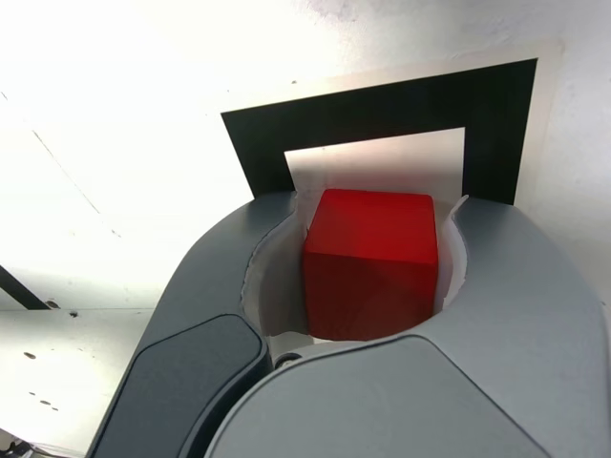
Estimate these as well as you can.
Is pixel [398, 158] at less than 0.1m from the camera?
No
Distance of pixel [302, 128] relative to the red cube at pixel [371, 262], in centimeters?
Approximately 5.3cm
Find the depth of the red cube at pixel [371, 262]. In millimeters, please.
Approximately 107mm
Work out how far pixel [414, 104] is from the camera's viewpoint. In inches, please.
Approximately 4.6in
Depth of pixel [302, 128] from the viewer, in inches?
Approximately 5.0in
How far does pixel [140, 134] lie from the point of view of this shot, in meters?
Approximately 0.139m
